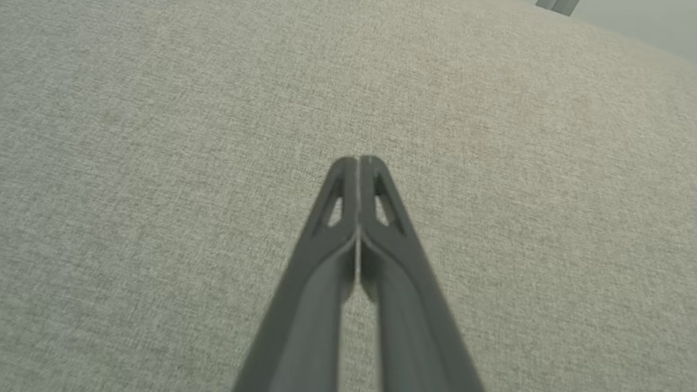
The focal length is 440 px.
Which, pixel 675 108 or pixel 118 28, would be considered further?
pixel 675 108

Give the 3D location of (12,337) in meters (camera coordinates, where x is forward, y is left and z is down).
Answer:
(0.137, 0.104, 0.044)

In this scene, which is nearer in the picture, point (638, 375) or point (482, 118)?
point (638, 375)

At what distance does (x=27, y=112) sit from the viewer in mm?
179

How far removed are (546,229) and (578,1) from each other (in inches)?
26.33

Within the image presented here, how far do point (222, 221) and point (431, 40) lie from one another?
19.4 centimetres

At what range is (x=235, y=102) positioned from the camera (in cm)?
21.0

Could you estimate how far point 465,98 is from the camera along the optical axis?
0.834ft

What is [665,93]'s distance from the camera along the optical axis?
0.32m

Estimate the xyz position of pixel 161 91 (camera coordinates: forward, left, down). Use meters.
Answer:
(0.204, 0.090, -0.050)

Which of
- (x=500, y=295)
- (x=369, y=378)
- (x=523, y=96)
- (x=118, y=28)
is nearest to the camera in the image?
(x=369, y=378)

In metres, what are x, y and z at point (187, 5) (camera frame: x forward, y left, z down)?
(0.254, 0.097, -0.115)

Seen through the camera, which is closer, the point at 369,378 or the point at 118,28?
the point at 369,378

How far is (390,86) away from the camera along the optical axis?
24.4 centimetres

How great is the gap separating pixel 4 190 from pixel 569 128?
0.919 feet

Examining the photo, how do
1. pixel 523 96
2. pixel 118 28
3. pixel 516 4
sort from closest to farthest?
pixel 118 28, pixel 523 96, pixel 516 4

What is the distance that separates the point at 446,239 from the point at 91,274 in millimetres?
136

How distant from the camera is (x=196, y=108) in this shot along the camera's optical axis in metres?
0.20

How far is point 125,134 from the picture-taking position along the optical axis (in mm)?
184

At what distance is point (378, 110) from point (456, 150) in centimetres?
4.5

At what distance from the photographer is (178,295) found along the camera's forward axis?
0.15 m

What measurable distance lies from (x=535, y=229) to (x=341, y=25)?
0.17 metres

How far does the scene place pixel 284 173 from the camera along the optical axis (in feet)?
0.63
